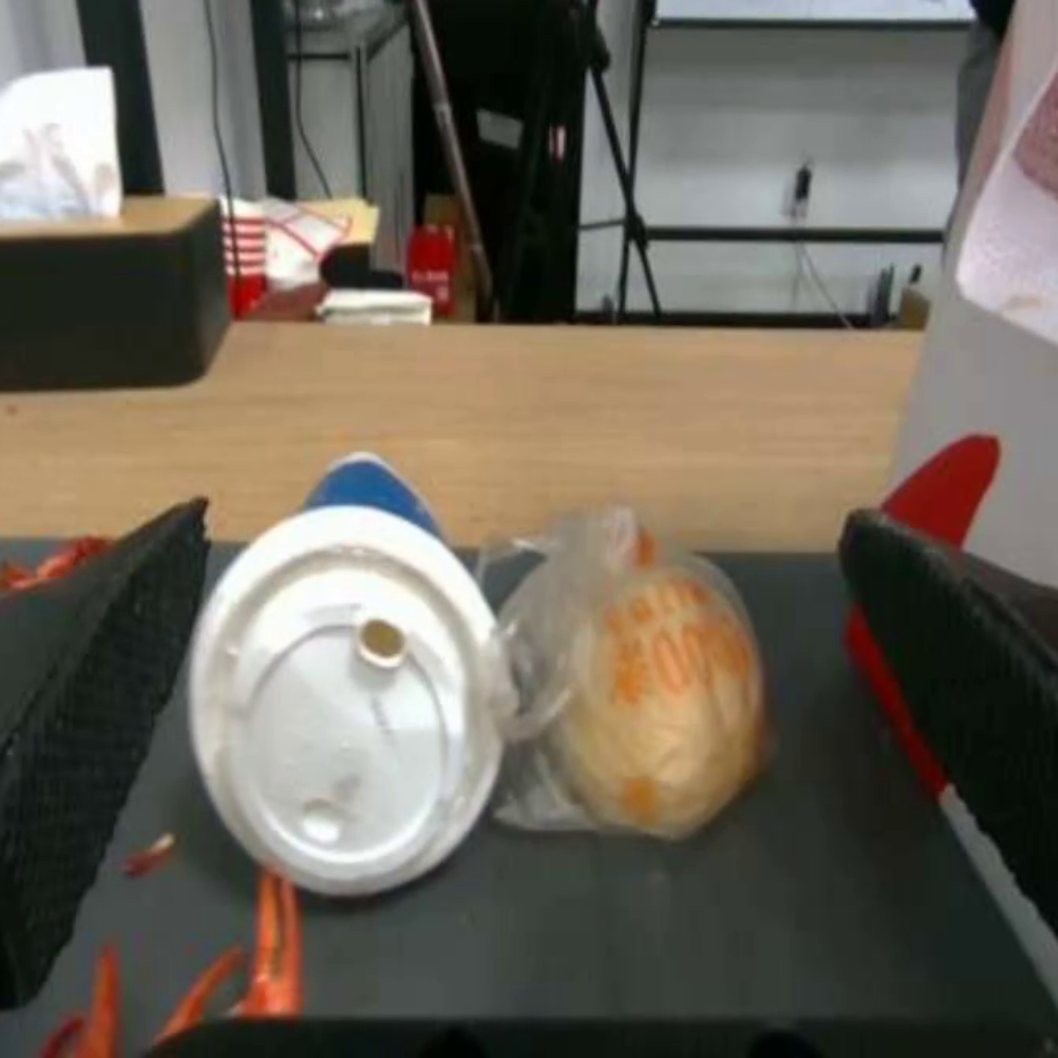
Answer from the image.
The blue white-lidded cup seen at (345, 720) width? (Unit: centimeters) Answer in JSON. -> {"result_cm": 8.7}
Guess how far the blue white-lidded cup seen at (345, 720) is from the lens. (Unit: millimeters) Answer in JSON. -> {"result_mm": 207}
